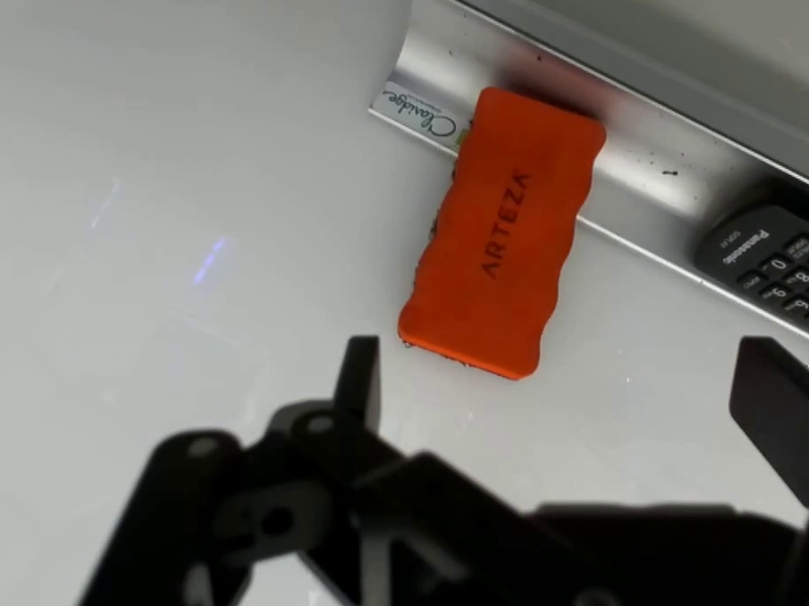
depth from camera for the board eraser
approximately 9.8 inches
What's the board eraser's width?
approximately 2.1 inches
